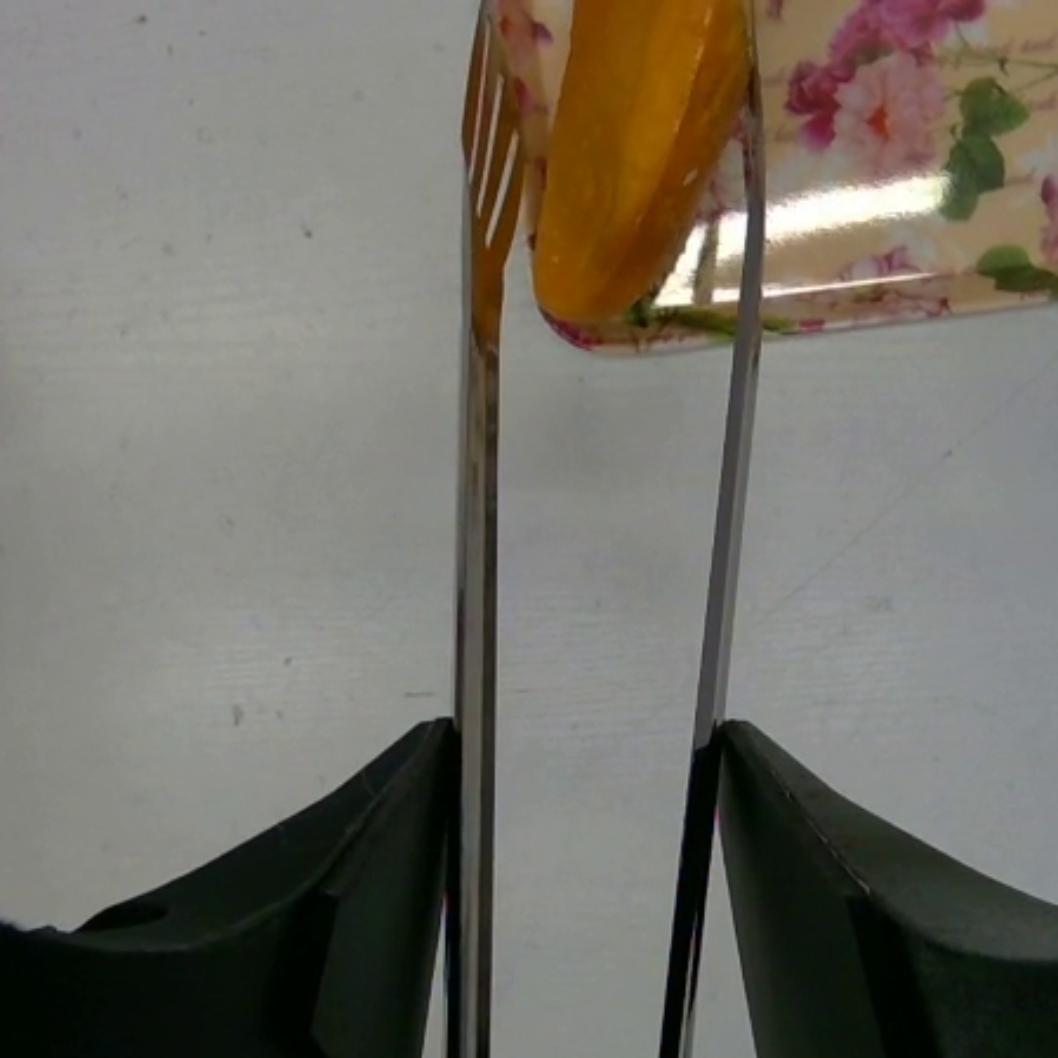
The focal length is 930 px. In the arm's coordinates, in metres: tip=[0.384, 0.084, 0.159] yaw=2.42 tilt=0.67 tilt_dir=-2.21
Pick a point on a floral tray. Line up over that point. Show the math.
Floral tray: pixel (979, 154)
Spot straight below the gripper: (617, 540)
Error right in the image ≈ 0.101 m
Error up in the image ≈ 0.111 m
Image right, in the arm's axes = (cos(yaw), sin(yaw)) = (cos(2.42), sin(2.42)) = (-0.751, 0.661)
Image up, in the arm's axes = (-sin(yaw), cos(yaw)) = (-0.661, -0.751)
Move = error right * image right + error up * image up = 0.101 * (-0.751, 0.661) + 0.111 * (-0.661, -0.751) = (-0.149, -0.017) m
New position = tip + move = (0.384, 0.084) + (-0.149, -0.017) = (0.235, 0.067) m
Distance to move = sqrt((-0.149)^2 + (-0.017)^2) = 0.150 m
Lined up before moving (within 0.02 m)? 0.150 >= 0.02, so no
